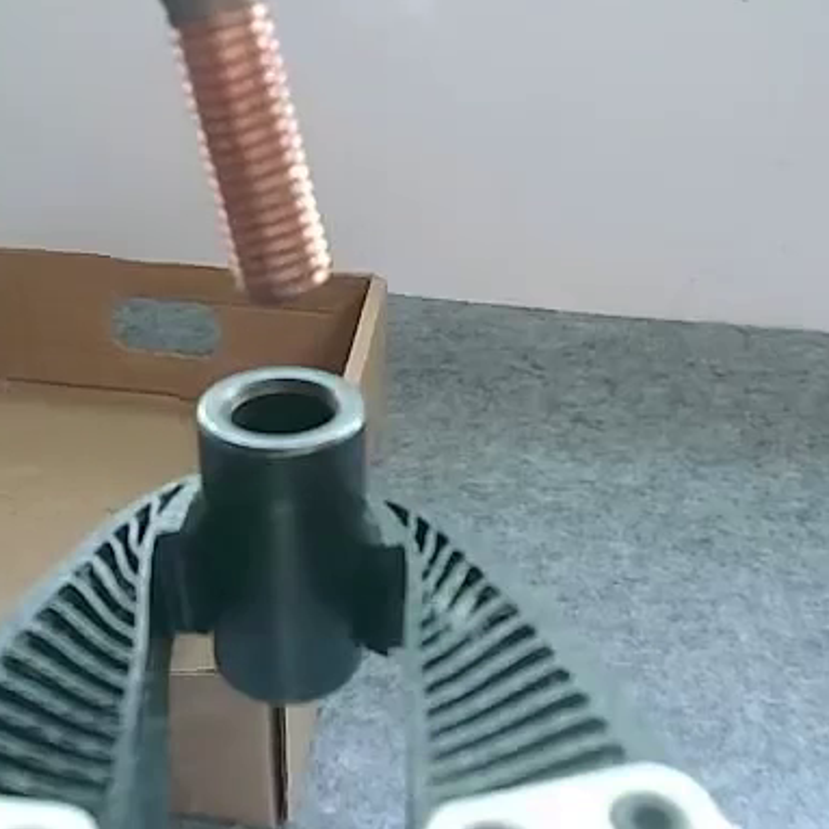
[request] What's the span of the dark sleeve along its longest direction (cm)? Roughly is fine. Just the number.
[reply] 4
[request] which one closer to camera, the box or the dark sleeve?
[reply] dark sleeve
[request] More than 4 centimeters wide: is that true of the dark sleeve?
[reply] nope
